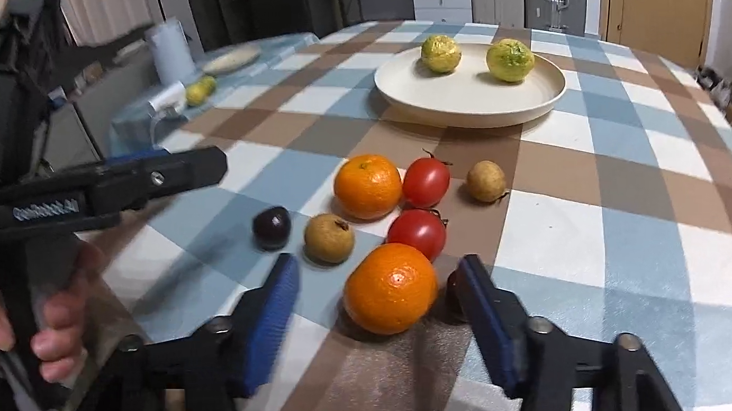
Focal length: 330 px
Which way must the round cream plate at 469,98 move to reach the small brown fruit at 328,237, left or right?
left
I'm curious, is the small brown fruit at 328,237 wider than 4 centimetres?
no
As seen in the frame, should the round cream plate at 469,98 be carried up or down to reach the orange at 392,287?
down
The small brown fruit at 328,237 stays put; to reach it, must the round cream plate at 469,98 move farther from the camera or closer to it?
closer
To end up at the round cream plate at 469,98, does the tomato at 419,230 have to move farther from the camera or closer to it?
farther
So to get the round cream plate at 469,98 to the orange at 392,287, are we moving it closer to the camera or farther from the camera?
closer
